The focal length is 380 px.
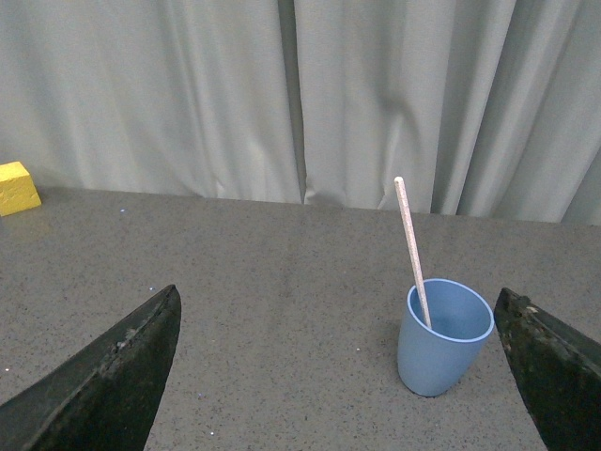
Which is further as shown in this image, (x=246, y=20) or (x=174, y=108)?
(x=174, y=108)

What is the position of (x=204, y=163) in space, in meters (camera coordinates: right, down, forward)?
(-0.167, -0.118, 0.653)

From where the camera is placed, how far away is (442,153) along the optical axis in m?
0.649

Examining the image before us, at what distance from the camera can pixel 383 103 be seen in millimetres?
592

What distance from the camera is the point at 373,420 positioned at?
1.181 feet

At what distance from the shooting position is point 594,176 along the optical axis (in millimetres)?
664

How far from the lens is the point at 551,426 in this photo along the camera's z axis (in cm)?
7.7

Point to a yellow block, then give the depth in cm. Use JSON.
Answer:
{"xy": [17, 186], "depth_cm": 60.4}

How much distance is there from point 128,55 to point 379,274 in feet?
1.609

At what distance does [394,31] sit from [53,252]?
0.584m

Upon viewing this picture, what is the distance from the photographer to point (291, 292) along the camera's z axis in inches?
19.61

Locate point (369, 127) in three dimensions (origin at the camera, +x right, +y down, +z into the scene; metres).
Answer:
(0.113, -0.169, 0.612)

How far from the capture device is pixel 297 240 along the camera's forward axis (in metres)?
0.607

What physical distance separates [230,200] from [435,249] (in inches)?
14.63

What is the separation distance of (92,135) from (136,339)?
2.173 feet

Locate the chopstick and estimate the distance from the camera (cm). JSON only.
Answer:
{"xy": [412, 248], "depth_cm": 33.0}

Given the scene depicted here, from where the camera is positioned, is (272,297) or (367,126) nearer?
(272,297)

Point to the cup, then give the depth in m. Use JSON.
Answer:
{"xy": [443, 339], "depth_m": 0.314}

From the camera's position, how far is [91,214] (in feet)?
2.069
